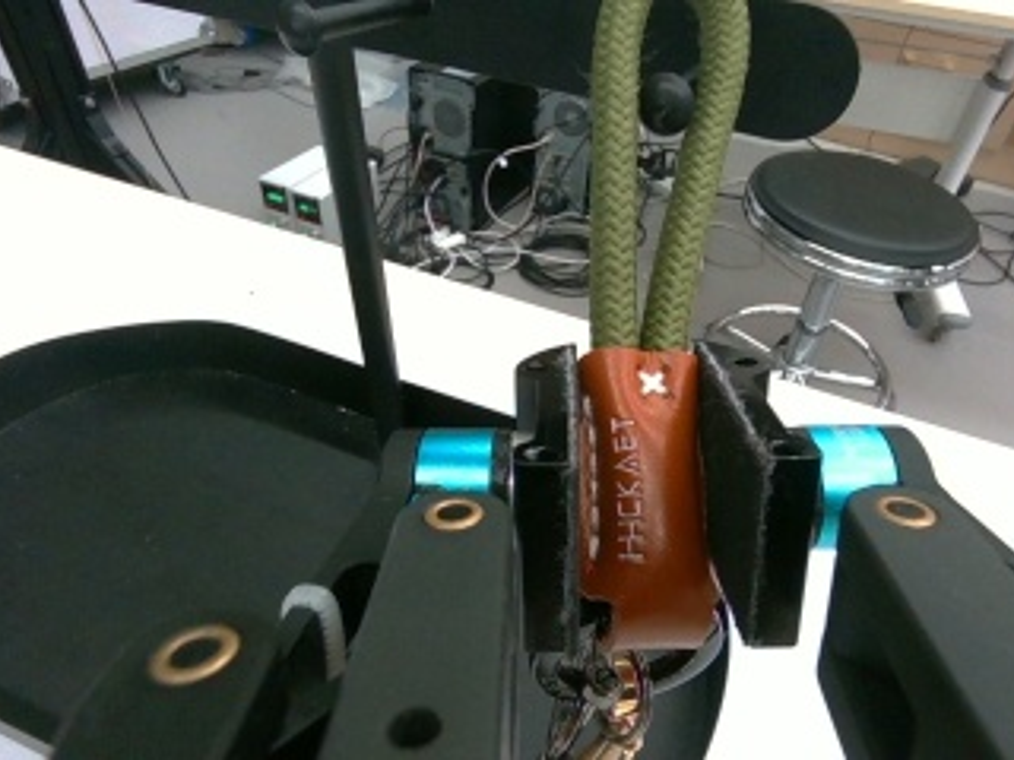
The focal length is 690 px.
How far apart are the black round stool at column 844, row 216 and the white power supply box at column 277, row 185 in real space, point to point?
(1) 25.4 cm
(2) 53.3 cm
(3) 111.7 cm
(3)
